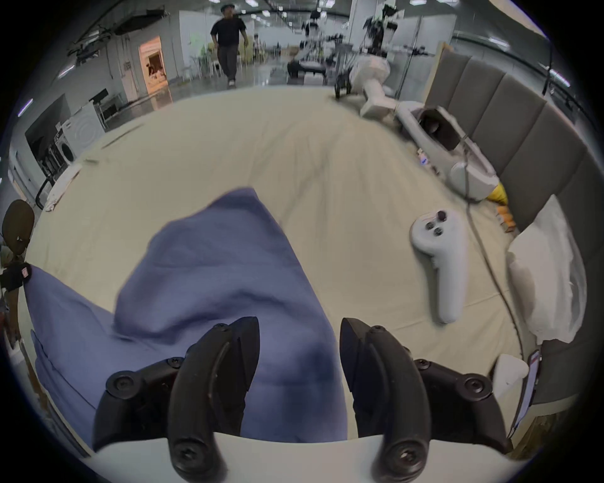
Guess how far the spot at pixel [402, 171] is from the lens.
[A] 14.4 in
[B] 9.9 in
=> [B]
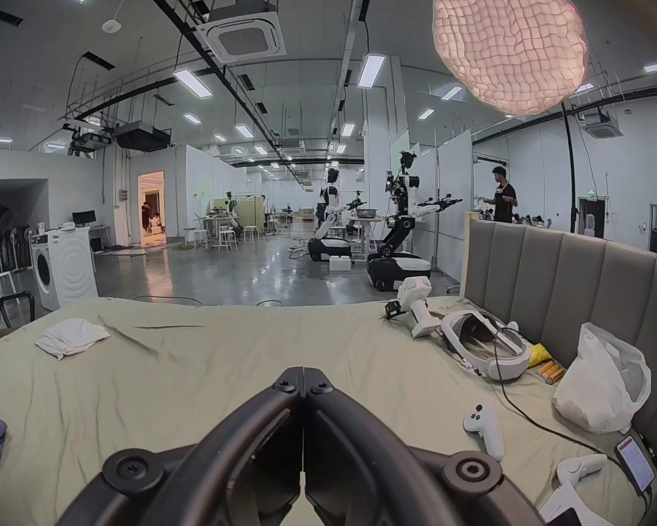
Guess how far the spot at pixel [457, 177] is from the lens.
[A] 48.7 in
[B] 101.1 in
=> [B]
